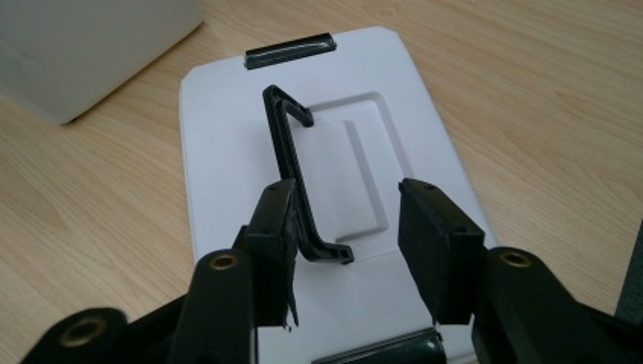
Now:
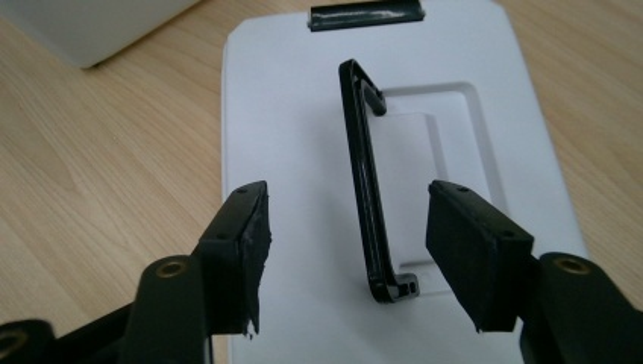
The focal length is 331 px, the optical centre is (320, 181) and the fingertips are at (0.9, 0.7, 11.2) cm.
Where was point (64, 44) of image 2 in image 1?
[46, 106]
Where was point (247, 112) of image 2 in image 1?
[202, 139]
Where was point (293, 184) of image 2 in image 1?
[246, 190]
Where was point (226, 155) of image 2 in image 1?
[188, 176]
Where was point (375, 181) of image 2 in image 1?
[299, 176]
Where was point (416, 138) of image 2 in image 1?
[339, 141]
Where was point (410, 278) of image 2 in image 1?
[342, 247]
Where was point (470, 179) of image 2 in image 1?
[387, 166]
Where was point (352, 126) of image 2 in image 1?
[276, 136]
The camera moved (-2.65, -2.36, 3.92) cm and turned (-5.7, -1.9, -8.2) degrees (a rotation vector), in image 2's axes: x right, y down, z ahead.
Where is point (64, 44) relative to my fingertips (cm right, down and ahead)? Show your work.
Same point in image 1: (46, 106)
Lens distortion: small
Corrected for the turn = (46, 106) rotated by (5.7, 1.9, 8.2) degrees = (71, 35)
Disparity in y = 35 - 44 = -9 px, too small to triangulate
Estimated depth ~ 19.6 cm
Right of the camera ~ -15.4 cm
Down from the camera ~ -8.2 cm
From the fingertips = (right, down, depth) - fingertips = (-15.4, -8.2, 19.6) - (0.9, 0.7, 11.2) = (-16.3, -8.9, 8.4) cm
Between the fingers? no
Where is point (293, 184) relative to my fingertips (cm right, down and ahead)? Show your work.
Same point in image 1: (246, 190)
Lens distortion: small
Corrected for the turn = (246, 190) rotated by (5.7, 1.9, 8.2) degrees = (259, 147)
Disparity in y = 147 - 184 = -37 px
Pixels from centre = 147 - 181 = -34 px
Depth = (focal length * move down - pixels from centre * move ahead) / disparity = (331 * (-2.36) - (-34) * 3.92) / (-37) = (-781.16 - (-133.28)) / (-37) = -647.88 / (-37) = 17.5 cm
Right of the camera = (x - centre x) * depth / focal length = (293 - 320) * 17.5 / 331 = -1.4 cm
Down from the camera = (y - centre y) * depth / focal length = (184 - 181) * 17.5 / 331 = 0.2 cm
From the fingertips = (right, down, depth) - fingertips = (-1.4, 0.2, 17.5) - (0.9, 0.7, 11.2) = (-2.3, -0.5, 6.3) cm
Between the fingers? no
